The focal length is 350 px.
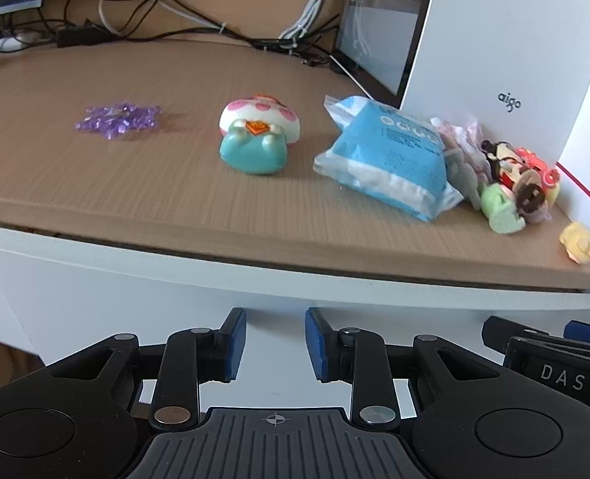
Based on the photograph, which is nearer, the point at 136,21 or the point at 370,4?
the point at 370,4

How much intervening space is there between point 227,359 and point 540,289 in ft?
0.73

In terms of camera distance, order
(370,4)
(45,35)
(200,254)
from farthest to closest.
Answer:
1. (45,35)
2. (370,4)
3. (200,254)

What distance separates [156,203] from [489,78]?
0.28m

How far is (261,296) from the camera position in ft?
0.47

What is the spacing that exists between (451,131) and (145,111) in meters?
0.24

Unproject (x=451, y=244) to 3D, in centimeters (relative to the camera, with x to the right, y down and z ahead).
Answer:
(9.0, 0.3, 18.8)

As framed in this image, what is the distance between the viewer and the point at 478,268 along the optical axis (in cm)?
18.5

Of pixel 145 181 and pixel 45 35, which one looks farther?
pixel 45 35

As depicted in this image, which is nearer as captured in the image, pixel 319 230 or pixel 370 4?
pixel 319 230

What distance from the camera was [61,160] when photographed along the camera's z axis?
171 mm

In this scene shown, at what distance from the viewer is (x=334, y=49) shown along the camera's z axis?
1.757ft

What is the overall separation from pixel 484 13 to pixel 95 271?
12.54 inches

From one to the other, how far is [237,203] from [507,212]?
17.1cm

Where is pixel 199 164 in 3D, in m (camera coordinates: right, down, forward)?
(-0.055, -0.044, 0.194)

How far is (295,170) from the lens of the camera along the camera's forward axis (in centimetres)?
20.7

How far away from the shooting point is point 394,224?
0.19 meters

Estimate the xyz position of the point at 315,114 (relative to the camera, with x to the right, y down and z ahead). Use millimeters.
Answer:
(19, -111, 298)

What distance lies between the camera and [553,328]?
0.18 metres

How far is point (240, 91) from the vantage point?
319 millimetres

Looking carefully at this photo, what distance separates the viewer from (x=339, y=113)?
0.24m

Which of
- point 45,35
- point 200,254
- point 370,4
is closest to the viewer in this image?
point 200,254

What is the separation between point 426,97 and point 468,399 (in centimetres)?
25.3
